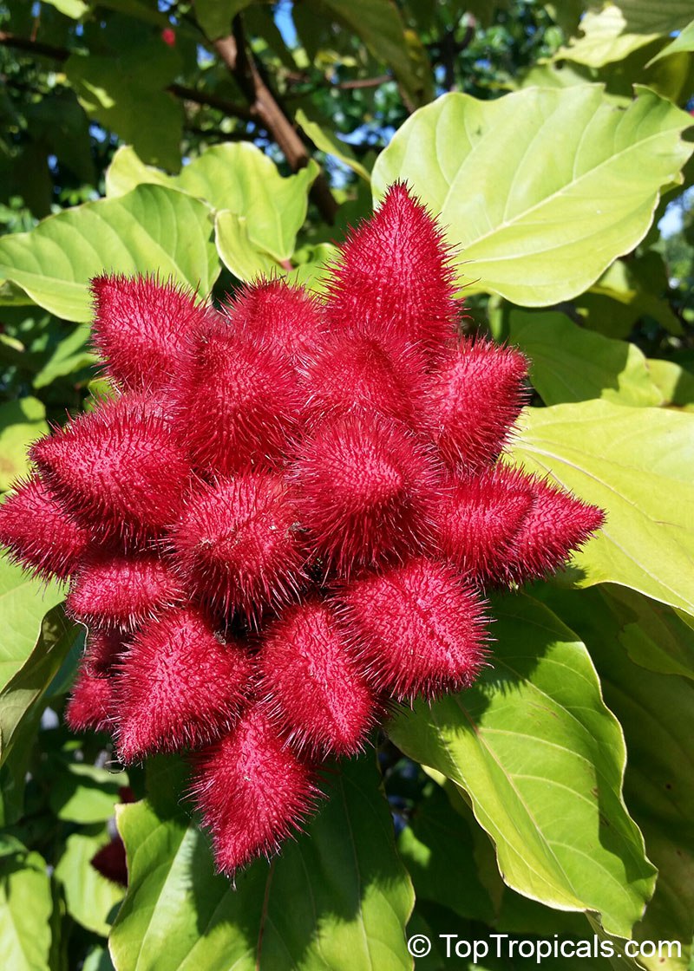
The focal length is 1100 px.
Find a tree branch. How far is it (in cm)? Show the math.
Position in the image: (271, 113)
Edges: (225, 37), (334, 218)
Size in the image = sqrt((334 - 225)^2 + (218 - 37)^2) = 211 px
Physical size: about 11.0 cm
Depth = focal length * physical size / size in the image = 1100 * 11.0 / 211 = 57.3 cm
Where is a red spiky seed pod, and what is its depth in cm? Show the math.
Position in the image: (251, 791)
Edges: (232, 874), (263, 713)
Size in the image = sqrt((263 - 232)^2 + (874 - 713)^2) = 164 px
Physical size: about 4.4 cm
Depth = focal length * physical size / size in the image = 1100 * 4.4 / 164 = 29.5 cm
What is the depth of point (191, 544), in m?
0.27
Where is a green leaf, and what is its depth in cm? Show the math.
Position in the image: (540, 768)
Edges: (495, 605), (612, 931)
Size in the image = sqrt((612 - 495)^2 + (931 - 605)^2) = 346 px
Physical size: about 10.7 cm
Depth = focal length * physical size / size in the image = 1100 * 10.7 / 346 = 34.0 cm
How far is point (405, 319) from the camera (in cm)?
30.7
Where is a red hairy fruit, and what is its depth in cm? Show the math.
Position in the image: (396, 277)
Edges: (388, 191), (402, 344)
Size in the image = sqrt((402 - 388)^2 + (344 - 191)^2) = 154 px
Physical size: about 4.3 cm
Depth = focal length * physical size / size in the image = 1100 * 4.3 / 154 = 30.7 cm
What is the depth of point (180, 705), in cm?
28.0
